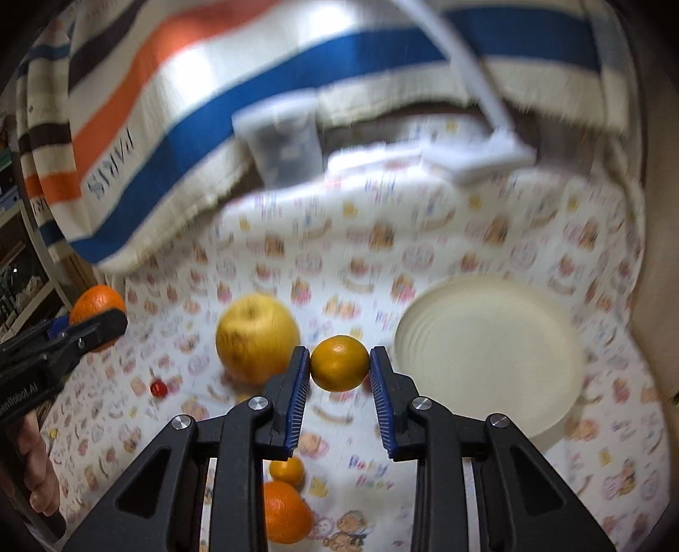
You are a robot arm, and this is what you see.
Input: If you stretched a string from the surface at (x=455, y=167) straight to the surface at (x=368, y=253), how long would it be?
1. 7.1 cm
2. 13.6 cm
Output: 2
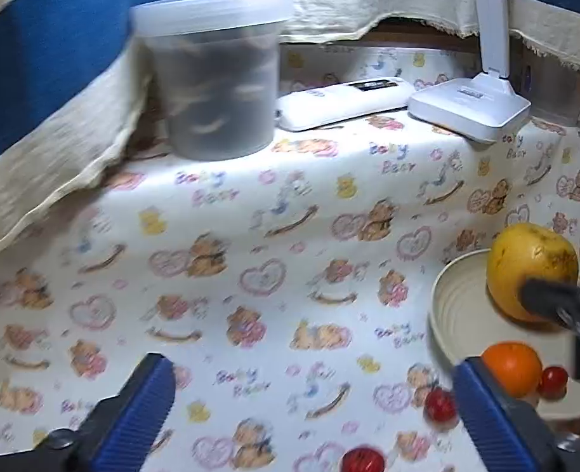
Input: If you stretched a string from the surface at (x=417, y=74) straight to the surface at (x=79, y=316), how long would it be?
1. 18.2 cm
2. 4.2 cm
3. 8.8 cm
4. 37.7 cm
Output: 4
